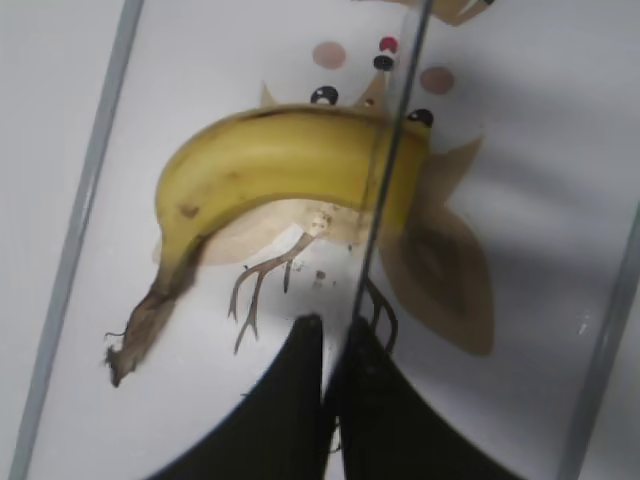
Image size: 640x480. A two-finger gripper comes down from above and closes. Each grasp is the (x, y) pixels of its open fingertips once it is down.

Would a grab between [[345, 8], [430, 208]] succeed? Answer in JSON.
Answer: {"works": false, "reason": "slips"}

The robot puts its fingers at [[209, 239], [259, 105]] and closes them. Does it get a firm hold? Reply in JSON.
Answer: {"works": false, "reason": "finger_hits_object"}

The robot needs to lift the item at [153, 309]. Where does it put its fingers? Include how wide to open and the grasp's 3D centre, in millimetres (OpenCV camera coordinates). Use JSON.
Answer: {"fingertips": [[203, 108], [264, 238]], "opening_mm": 56, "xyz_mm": [-35, -20, 193]}

